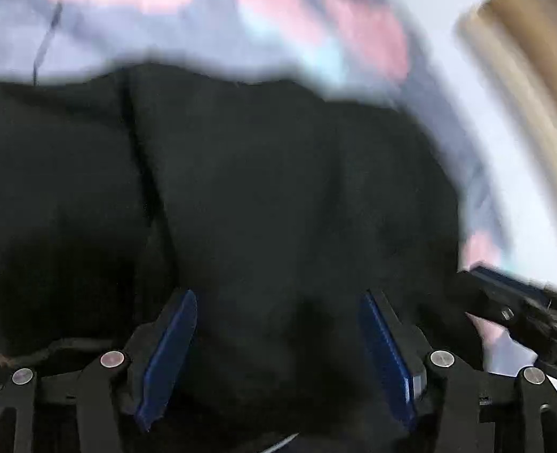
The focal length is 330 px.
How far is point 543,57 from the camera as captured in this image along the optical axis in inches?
18.54

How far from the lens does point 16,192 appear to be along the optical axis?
125 mm

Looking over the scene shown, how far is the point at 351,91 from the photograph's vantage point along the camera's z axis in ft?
1.519

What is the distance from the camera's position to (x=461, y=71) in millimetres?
648

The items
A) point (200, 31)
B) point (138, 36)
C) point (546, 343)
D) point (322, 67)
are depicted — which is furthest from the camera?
point (322, 67)

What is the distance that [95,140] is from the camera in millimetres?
158

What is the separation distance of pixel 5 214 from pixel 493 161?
85.1 cm

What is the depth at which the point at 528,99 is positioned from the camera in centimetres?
52.7

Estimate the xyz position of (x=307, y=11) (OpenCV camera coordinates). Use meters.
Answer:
(0.052, -0.382, 0.501)

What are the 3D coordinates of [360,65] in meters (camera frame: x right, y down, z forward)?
(0.153, -0.297, 0.553)

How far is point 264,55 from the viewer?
0.350 meters

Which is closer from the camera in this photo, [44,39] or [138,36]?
[44,39]

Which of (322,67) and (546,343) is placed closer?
(546,343)

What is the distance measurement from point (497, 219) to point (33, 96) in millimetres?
843

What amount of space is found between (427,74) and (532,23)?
30.3 cm

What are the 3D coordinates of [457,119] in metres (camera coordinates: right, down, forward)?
(0.407, -0.236, 0.644)

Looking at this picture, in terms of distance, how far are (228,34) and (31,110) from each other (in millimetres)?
254

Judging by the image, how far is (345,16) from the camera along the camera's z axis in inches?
24.43

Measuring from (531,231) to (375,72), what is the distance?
1.719ft

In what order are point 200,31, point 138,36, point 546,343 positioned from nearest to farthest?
point 546,343 → point 138,36 → point 200,31

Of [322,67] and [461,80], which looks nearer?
[322,67]

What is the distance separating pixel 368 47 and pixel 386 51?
0.055 metres

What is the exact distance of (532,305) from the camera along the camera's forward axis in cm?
13.7
